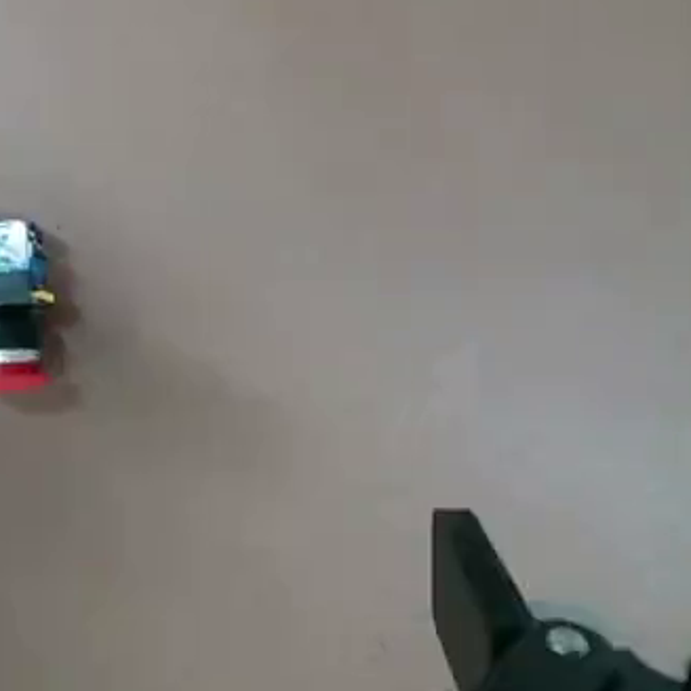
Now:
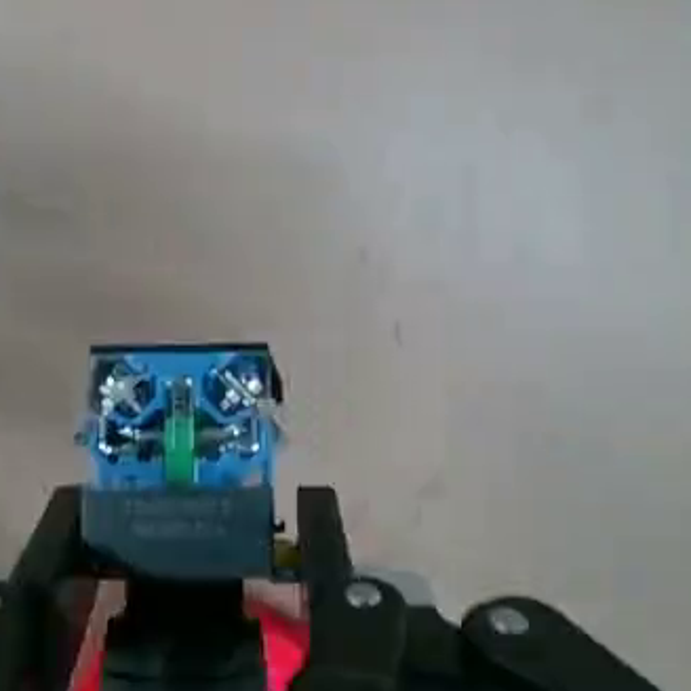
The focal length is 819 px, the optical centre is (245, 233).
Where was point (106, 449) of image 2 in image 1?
moved
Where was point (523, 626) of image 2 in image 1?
on the gripper
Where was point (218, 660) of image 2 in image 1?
moved
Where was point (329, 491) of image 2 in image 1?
on the gripper
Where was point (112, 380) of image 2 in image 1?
moved
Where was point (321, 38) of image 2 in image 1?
out of view
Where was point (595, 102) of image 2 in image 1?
out of view
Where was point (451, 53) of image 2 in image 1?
out of view
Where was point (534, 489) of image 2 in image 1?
out of view
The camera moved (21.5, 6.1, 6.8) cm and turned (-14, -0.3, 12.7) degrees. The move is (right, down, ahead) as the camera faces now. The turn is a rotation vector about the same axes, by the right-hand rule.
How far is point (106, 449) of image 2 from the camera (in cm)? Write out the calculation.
In image 1: it moved, so can't triangulate
Estimated depth ≈ 13.3 cm
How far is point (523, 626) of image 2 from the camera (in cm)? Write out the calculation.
In image 1: it moves with the camera, so can't triangulate
Estimated depth ≈ 9.8 cm
